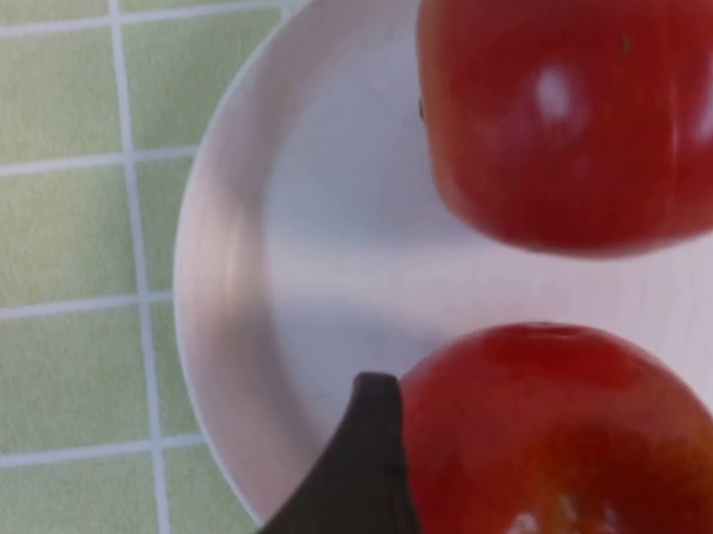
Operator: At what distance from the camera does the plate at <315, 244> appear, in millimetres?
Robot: 204 mm.
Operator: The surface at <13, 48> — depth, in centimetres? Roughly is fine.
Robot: 21 cm.
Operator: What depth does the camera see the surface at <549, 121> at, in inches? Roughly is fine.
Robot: 5 in.
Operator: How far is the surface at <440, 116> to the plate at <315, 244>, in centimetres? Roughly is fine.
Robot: 6 cm.
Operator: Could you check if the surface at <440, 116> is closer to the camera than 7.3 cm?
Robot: No.
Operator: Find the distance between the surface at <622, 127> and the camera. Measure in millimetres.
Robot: 131 mm.
